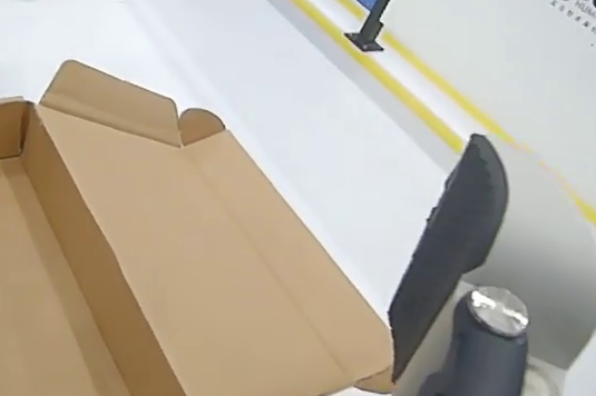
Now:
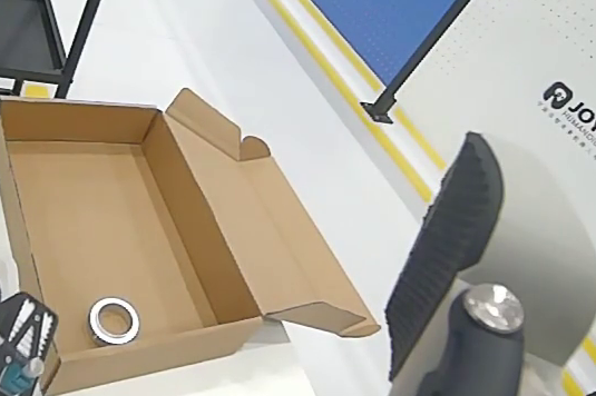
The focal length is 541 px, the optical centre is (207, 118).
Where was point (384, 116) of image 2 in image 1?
[373, 43]
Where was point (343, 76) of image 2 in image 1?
[321, 8]
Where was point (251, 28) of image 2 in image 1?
out of view
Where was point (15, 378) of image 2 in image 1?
out of view
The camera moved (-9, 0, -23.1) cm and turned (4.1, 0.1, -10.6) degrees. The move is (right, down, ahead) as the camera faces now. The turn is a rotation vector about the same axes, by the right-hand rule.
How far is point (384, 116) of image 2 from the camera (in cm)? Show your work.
Same point in image 1: (373, 43)
Lens distortion: small
Without the rotation = (373, 43) rotated by (-4.1, -0.1, 10.6) degrees = (378, 113)
Parallax in x = 378 - 384 = -6 px, too small to triangulate
Depth by eye ≈ 218.0 cm
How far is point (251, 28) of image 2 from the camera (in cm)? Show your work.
Same point in image 1: out of view, so can't triangulate
Depth by eye ≈ 229.4 cm
